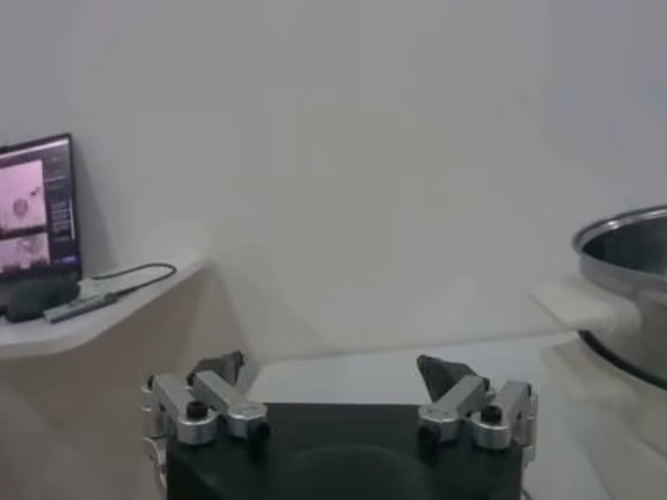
Input: What distance separates the point at (650, 223) from the camera? Measure in cm. Answer in JSON.
Output: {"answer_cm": 44.7}
Input: I'm wondering how far the point at (415, 294) is from the point at (450, 23). Measure in cm. Answer in JSON.
Output: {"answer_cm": 41.8}
Input: Depth reading at the point at (131, 265)? Measure in cm. Answer in JSON.
Output: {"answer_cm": 82.3}
Input: the depth at the point at (442, 152)? Measure in cm. Answer in JSON.
Output: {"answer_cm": 70.9}
Input: How far from the camera would you say the point at (450, 23) is? Measure in cm. Answer in JSON.
Output: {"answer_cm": 68.5}
